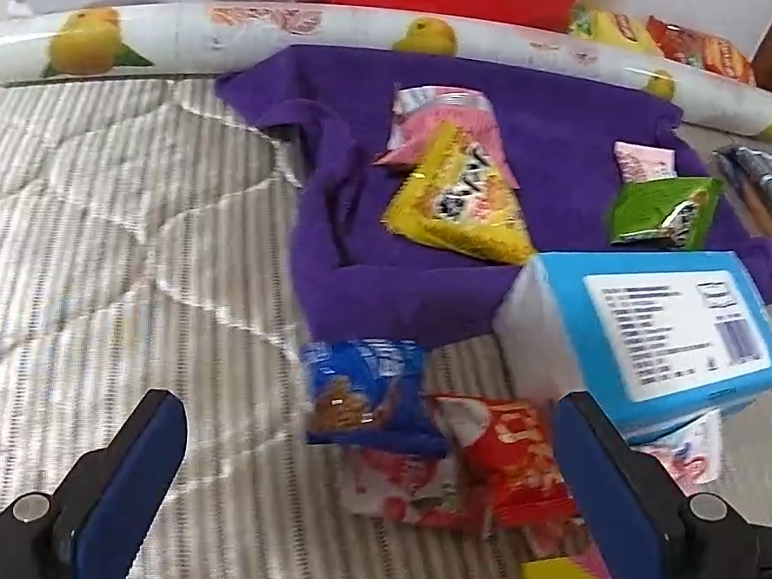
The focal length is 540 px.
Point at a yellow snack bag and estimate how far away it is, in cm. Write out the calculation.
Location: (457, 202)
Endpoints: (412, 171), (532, 245)
Apparent size = √((532 - 412)² + (245 - 171)²) = 141 px
Actual size ≈ 7.5 cm
Distance = focal length × actual size / apparent size = 540 × 7.5 / 141 = 28.7 cm
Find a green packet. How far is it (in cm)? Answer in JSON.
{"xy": [665, 213], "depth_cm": 31.3}
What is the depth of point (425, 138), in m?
0.300
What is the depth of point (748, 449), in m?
0.254
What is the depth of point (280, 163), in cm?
32.7
